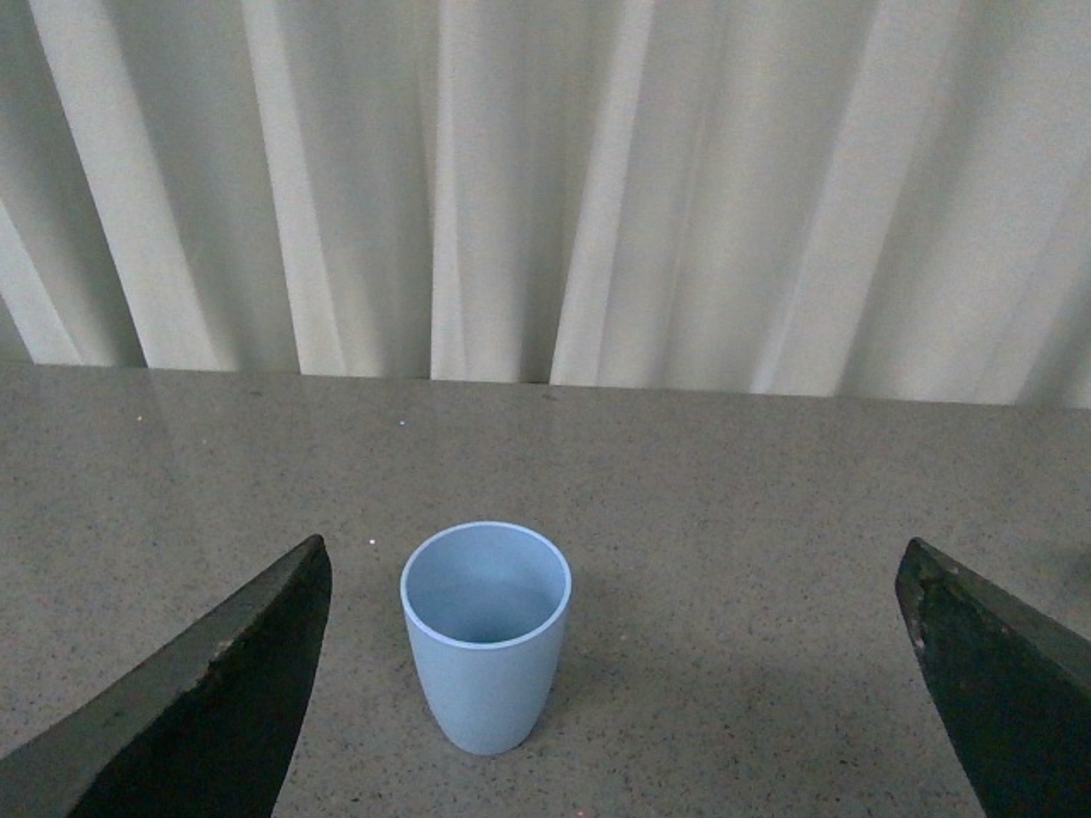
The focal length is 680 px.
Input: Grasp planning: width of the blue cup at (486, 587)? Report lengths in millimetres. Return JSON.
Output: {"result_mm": 68}
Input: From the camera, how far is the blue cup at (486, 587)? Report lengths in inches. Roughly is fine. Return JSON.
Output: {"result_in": 14}
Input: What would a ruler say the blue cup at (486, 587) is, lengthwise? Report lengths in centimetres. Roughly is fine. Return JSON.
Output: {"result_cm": 12}
